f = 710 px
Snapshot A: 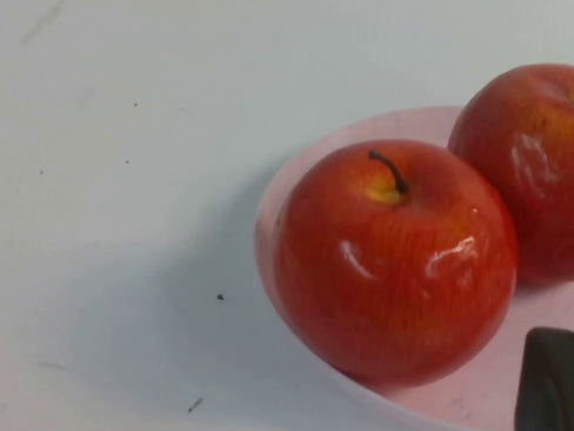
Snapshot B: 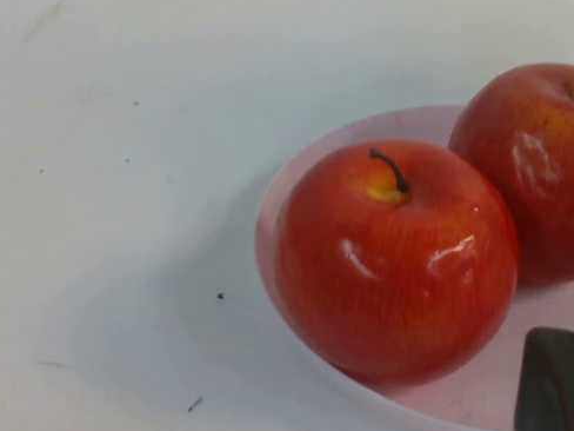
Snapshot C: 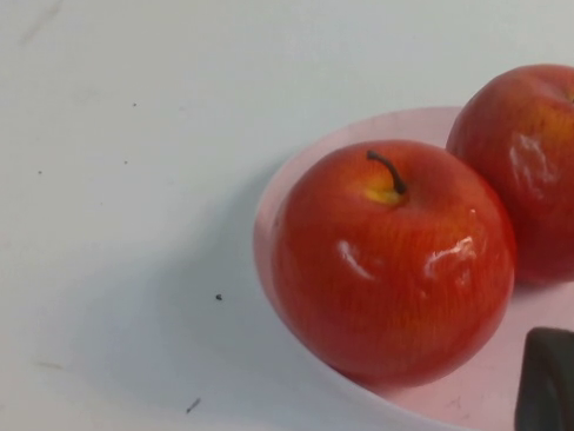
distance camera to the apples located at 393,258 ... 20 cm
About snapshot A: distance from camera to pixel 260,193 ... 33 cm
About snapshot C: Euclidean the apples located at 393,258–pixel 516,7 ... 33 cm
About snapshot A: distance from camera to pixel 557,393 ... 9 cm
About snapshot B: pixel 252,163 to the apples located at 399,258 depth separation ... 15 cm
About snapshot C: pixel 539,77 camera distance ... 25 cm
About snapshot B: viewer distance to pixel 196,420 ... 24 cm
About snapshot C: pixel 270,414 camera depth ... 24 cm
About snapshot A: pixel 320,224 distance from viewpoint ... 21 cm
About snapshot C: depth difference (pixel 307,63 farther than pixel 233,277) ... 13 cm
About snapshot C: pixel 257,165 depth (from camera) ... 35 cm
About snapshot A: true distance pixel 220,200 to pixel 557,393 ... 25 cm
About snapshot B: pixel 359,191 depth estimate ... 21 cm
